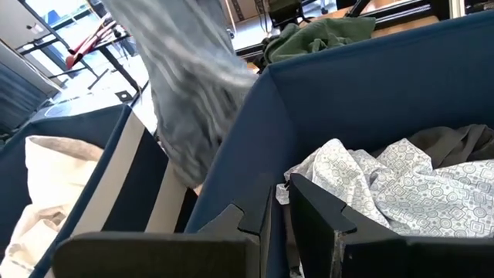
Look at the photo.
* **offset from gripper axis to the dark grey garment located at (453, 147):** right: 6.4 inches; down: 0.8 inches
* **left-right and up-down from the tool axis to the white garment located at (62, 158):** left: 10.9 inches; down: 3.5 inches
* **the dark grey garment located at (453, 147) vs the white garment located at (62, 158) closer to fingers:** the dark grey garment
